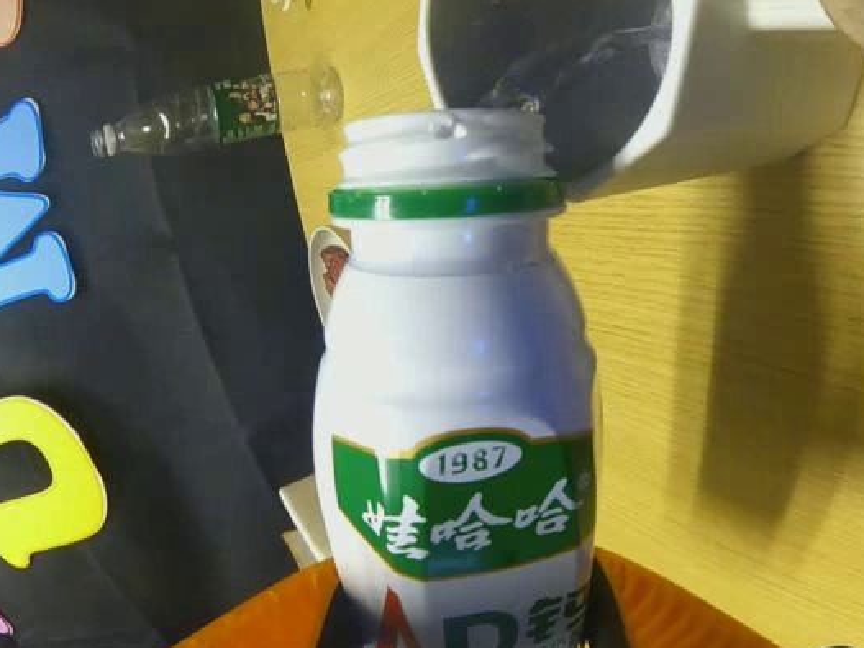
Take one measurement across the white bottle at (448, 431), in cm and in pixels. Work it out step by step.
Real size ≈ 5.0 cm
Opposite edges: (313, 431), (594, 431)
Apparent size = 594 - 313 = 281 px
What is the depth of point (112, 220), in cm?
59.7
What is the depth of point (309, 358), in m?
0.789
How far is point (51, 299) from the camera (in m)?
0.561
